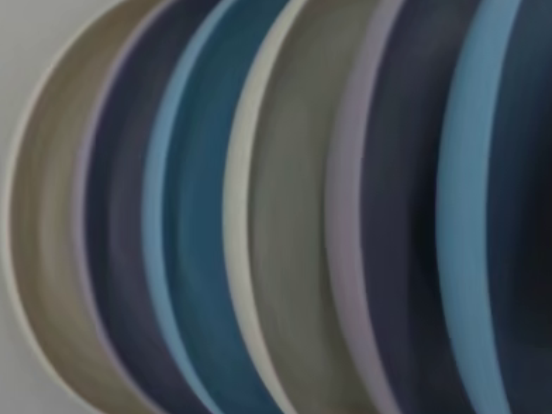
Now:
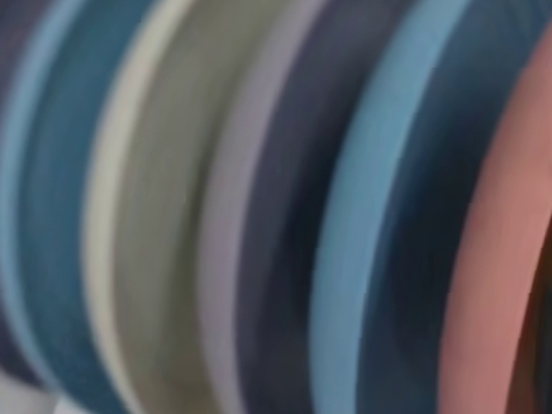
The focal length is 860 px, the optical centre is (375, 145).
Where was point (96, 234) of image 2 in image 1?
[243, 293]
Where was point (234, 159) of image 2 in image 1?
[346, 201]
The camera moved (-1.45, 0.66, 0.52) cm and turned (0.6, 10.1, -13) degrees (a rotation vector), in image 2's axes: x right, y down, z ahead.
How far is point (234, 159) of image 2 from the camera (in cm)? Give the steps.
Same point in image 1: (346, 201)
Lens distortion: small
Without the rotation = (346, 201) rotated by (-0.6, -10.1, 13) degrees = (180, 186)
Parallax in x = 180 - 234 = -54 px
Pixels from centre = 180 - 375 = -195 px
Depth = (focal length * move right - pixels from centre * move ahead) / parallax = (860 * (-1.45) - (-195) * 0.52) / (-54) = (-1247 - (-101.4)) / (-54) = -1145.6 / (-54) = 21.2 cm
